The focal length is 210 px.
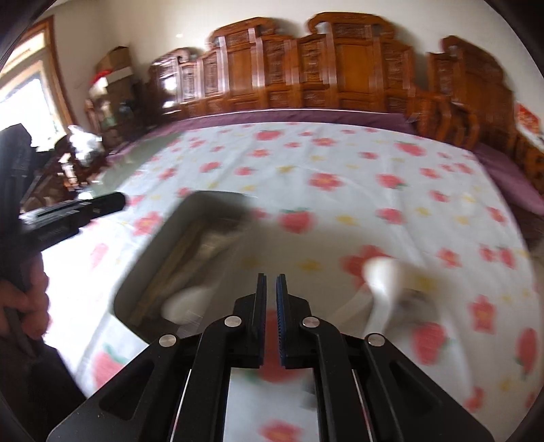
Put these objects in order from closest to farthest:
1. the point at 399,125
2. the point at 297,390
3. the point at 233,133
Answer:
1. the point at 297,390
2. the point at 233,133
3. the point at 399,125

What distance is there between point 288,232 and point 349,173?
0.594ft

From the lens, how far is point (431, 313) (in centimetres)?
16.9

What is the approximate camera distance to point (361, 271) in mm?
227

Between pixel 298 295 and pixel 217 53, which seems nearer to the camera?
pixel 298 295

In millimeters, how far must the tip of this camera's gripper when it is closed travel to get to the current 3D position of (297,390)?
116

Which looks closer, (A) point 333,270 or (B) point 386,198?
(A) point 333,270

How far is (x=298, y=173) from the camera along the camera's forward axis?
1.250 feet

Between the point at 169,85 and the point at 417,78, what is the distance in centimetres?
178.0

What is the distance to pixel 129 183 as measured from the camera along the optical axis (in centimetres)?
50.8

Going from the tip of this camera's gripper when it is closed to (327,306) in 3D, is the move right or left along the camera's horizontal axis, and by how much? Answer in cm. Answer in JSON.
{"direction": "right", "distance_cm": 5.9}

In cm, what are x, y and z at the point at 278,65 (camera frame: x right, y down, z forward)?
(4.9, -98.6, 97.9)

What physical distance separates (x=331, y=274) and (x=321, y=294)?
2.9 centimetres

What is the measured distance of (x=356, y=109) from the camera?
97.5cm

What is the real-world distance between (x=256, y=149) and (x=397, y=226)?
36.3cm

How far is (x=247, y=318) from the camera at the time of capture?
0.083 meters

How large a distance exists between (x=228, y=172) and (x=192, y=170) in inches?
4.26

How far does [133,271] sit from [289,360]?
229 millimetres

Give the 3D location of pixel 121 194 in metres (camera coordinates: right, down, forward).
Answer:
(-0.149, -0.035, 0.168)

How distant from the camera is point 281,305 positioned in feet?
0.303

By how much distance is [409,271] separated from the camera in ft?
0.694

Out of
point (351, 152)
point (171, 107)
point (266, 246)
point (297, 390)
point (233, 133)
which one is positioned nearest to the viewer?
point (297, 390)

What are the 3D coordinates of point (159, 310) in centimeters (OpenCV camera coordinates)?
(-13.9, 10.2, 22.2)

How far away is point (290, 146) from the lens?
46.7cm

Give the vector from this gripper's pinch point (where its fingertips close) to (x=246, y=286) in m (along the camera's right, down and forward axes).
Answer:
(-0.030, 0.030, 0.108)

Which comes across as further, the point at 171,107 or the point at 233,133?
the point at 171,107

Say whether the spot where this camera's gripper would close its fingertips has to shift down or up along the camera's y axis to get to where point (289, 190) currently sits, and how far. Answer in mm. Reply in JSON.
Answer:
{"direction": "up", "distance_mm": 101}
